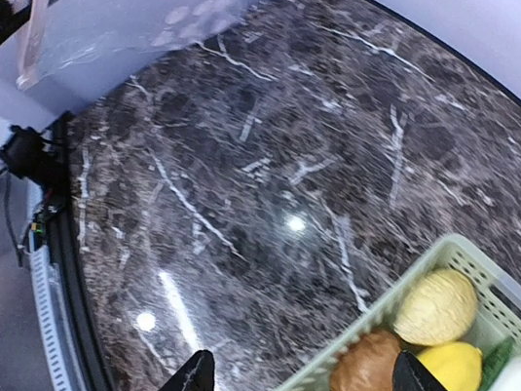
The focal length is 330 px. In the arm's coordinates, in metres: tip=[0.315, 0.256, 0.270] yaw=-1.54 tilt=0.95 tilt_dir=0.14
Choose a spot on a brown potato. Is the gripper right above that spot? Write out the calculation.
Brown potato: pixel (360, 381)
Where the gripper would land: (341, 366)
Offset right in the picture ≈ 0.018 m
Offset up in the picture ≈ -0.016 m
Picture right, in the arm's axes = (cos(yaw), sin(yaw)) = (cos(-1.54), sin(-1.54)) = (0.031, -1.000)
Picture up, in the arm's axes = (-sin(yaw), cos(yaw)) = (1.000, 0.031)
Move = offset right · picture right + offset up · picture up = 0.018 · (0.031, -1.000) + (-0.016) · (1.000, 0.031) = (-0.015, -0.018) m
Goal = tip + move = (0.315, 0.256) + (-0.015, -0.018) = (0.300, 0.238) m
Length of the move = √((-0.015)² + (-0.018)²) = 0.023 m
Lined up (within 0.02 m)? 0.023 ≥ 0.02, so no
